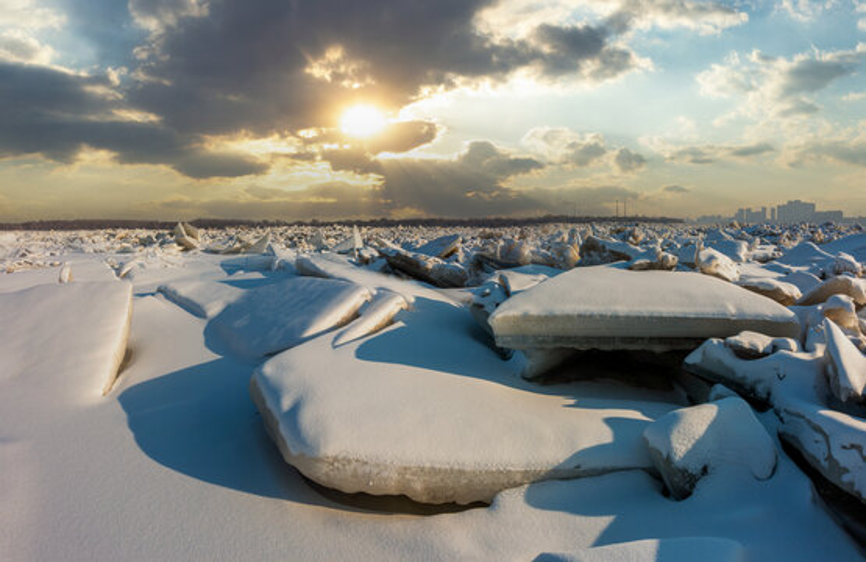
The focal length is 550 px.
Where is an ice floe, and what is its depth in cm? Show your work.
Location: (634, 311)
Endpoints: (490, 317), (793, 314)
Apparent span = sqrt((793 - 490)^2 + (317 - 314)^2) = 303 px
True span ≈ 180.0 cm
Distance = focal length * true span / apparent span = 550 * 180.0 / 303 = 326.7 cm
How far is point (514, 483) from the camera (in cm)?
246.4
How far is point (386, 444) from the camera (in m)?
2.452
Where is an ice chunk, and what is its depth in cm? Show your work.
Location: (439, 414)
Endpoints: (251, 392), (667, 411)
Apparent span = sqrt((667 - 251)^2 + (411 - 392)^2) = 416 px
True span ≈ 200.4 cm
Distance = focal length * true span / apparent span = 550 * 200.4 / 416 = 265.0 cm
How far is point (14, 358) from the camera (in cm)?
350.6
